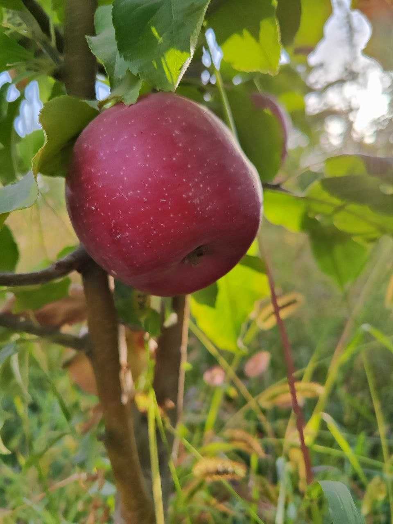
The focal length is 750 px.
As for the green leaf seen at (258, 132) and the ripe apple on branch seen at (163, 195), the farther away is the green leaf.
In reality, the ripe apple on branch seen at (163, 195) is 0.078 m wide.
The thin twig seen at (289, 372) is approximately 0.003 m in width.
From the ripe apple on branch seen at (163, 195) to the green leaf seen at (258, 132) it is 0.110 m.
